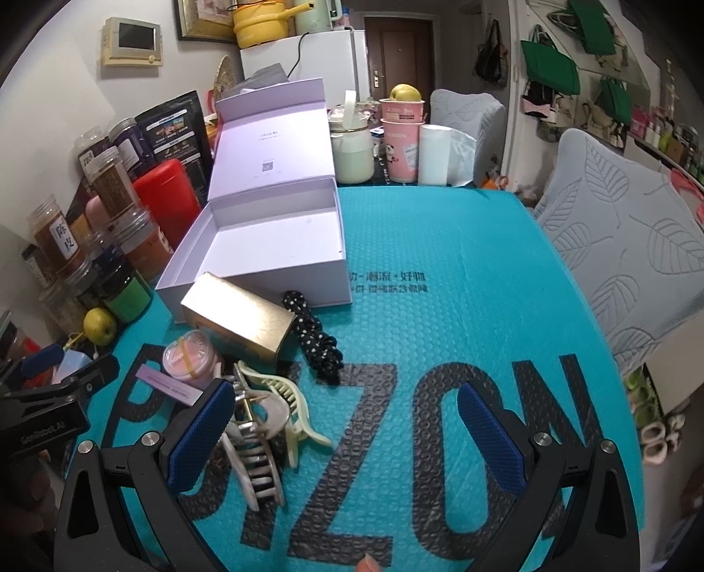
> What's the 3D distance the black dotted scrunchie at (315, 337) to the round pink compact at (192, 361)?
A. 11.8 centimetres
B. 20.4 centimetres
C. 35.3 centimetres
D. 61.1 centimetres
A
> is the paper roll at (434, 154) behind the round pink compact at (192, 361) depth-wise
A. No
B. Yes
B
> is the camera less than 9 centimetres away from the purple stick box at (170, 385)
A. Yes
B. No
B
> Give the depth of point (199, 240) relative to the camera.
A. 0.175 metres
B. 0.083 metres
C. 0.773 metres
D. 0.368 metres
D
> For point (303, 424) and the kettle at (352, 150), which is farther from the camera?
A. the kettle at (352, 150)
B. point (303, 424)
A
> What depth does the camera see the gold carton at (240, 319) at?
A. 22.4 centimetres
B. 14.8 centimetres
A
